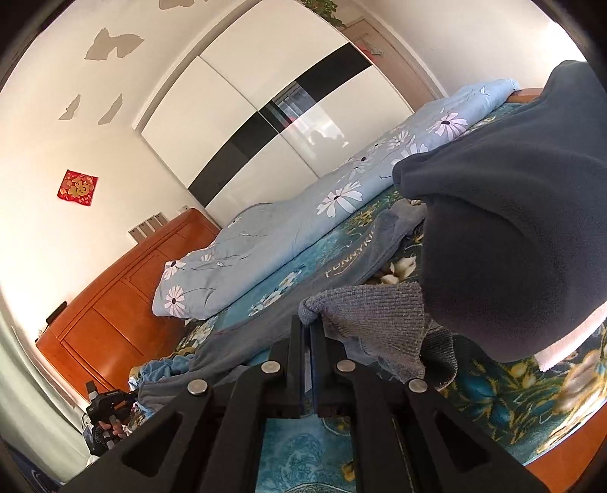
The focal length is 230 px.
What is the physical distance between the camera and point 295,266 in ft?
2.440

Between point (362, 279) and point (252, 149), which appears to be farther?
point (252, 149)

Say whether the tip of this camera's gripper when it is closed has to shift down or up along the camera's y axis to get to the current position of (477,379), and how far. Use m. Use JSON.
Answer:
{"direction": "down", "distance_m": 0.070}

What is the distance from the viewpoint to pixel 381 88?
145.9 cm

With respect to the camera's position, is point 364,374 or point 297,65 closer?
point 364,374

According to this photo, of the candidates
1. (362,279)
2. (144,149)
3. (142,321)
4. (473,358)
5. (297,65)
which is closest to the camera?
(473,358)

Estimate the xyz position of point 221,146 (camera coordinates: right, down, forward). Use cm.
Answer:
(-75.7, -106.8, 188.8)

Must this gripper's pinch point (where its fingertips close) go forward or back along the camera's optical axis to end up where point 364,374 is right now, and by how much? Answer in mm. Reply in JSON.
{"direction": "back", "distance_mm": 58}

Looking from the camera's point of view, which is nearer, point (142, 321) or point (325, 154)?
point (142, 321)

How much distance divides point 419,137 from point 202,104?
201.4cm

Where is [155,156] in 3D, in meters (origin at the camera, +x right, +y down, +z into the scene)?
(-1.633, -1.157, 1.998)

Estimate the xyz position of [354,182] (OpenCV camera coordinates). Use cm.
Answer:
(18.7, -27.7, 78.3)

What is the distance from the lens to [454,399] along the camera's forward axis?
0.481ft

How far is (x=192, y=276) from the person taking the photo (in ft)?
3.750

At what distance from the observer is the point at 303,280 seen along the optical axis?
0.590 metres

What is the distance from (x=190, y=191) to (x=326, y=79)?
67.85 inches

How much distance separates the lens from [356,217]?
682 millimetres

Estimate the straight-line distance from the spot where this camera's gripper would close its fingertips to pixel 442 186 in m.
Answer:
0.135

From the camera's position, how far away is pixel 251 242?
136.2 centimetres

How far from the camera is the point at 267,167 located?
1949 mm

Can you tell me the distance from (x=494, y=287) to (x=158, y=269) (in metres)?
1.605

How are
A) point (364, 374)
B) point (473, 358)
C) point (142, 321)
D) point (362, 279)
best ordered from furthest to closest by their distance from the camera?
point (142, 321) → point (362, 279) → point (473, 358) → point (364, 374)

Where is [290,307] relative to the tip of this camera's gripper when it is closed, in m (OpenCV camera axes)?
(-0.028, 0.072, 0.394)

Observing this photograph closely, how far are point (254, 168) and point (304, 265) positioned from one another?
1.590m

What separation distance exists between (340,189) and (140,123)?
2.529 metres

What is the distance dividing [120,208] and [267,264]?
1.490 m

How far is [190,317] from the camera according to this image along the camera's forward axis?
1049mm
